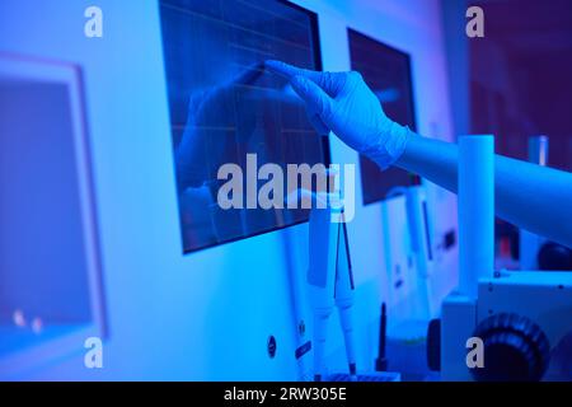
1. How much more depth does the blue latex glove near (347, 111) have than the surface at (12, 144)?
0.24m
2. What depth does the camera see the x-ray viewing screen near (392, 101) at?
1.56m
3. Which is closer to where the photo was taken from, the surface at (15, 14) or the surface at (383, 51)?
the surface at (15, 14)
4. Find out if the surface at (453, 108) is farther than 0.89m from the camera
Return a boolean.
true
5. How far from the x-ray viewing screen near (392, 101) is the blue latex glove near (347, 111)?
0.43m
